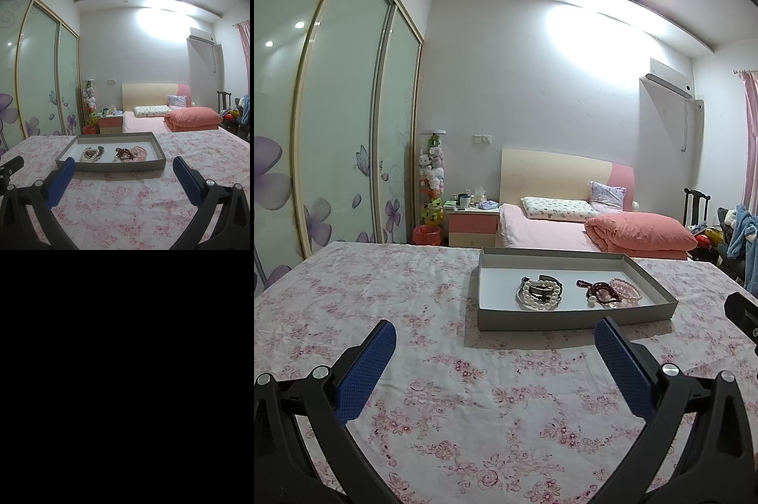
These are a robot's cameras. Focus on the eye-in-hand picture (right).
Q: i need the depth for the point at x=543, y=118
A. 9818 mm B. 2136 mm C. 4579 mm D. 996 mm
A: B
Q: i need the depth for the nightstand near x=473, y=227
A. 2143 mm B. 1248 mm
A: A
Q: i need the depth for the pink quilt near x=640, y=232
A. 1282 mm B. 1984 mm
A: A
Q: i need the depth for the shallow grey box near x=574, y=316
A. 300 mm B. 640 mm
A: A
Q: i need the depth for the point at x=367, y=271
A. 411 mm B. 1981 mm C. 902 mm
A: A
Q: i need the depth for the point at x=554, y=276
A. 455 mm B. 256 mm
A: A
